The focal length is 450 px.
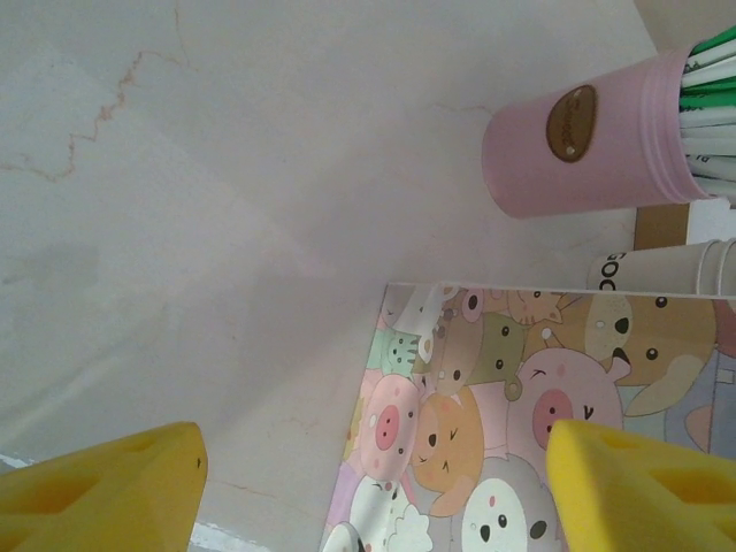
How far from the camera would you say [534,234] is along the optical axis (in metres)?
0.440

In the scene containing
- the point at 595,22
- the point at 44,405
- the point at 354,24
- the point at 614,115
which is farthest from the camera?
the point at 595,22

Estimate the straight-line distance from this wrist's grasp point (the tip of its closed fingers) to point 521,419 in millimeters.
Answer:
143

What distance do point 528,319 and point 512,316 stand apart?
0.010 m

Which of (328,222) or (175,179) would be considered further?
(328,222)

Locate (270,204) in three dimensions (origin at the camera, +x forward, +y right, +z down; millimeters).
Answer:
(291, -63, -46)

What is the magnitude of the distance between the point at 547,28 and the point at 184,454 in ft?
1.656

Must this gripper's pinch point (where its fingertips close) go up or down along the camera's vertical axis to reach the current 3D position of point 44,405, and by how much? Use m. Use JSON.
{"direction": "down", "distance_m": 0.031}

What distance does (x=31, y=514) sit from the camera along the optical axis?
6.2cm

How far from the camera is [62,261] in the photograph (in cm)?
23.0

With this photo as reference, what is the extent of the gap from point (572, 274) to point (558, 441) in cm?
42.7

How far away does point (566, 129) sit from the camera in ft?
1.082

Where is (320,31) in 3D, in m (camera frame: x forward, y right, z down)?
(0.308, -0.033, -0.167)

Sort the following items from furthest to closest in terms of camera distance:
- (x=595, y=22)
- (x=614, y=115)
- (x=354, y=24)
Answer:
(x=595, y=22) > (x=354, y=24) > (x=614, y=115)

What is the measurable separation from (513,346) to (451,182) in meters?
0.187

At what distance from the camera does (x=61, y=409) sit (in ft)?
0.756

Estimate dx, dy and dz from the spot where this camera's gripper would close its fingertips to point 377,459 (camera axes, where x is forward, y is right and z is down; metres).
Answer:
(0.201, 0.004, 0.085)

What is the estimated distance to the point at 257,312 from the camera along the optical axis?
287 millimetres

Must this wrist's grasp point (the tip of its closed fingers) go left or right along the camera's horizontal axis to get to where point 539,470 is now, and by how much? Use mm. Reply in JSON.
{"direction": "right", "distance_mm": 74}

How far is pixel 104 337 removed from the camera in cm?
24.0

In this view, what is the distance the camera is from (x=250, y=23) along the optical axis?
0.922 ft

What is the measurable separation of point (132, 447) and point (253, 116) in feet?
0.801

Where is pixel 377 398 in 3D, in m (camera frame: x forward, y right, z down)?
(0.313, 0.006, 0.085)

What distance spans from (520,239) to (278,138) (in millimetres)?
250

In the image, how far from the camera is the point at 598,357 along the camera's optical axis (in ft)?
0.629

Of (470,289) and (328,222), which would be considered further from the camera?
(328,222)

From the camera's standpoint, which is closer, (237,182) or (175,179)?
(175,179)
